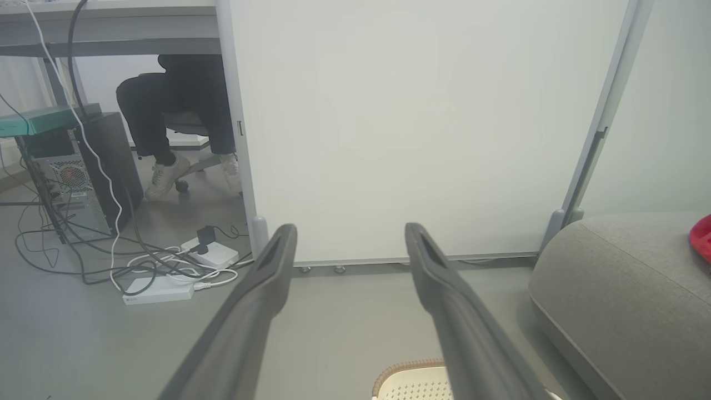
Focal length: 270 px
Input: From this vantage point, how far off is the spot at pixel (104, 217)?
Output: about 106.0 cm
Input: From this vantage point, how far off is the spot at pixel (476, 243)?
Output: about 90.7 cm
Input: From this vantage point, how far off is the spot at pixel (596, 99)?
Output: about 72.8 cm
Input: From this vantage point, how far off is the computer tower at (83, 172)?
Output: about 96.8 cm
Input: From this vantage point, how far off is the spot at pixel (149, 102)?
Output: about 116.6 cm
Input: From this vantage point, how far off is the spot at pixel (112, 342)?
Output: about 66.4 cm
